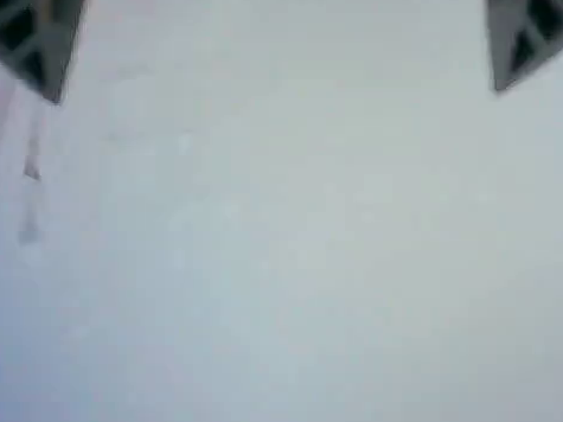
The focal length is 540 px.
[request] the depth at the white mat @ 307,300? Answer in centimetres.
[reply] 25.2
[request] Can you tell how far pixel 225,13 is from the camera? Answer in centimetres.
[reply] 24.5
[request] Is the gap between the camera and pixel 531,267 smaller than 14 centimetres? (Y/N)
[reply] N
